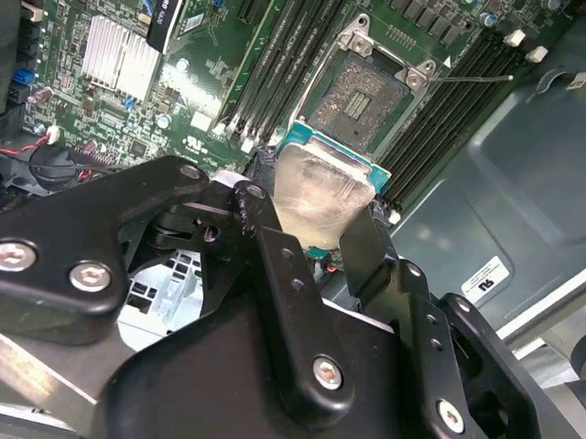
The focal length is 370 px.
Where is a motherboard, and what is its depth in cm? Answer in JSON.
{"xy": [206, 81], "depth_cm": 25.7}
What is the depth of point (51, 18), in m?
0.235
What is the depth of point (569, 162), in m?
0.198
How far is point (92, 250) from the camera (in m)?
0.065
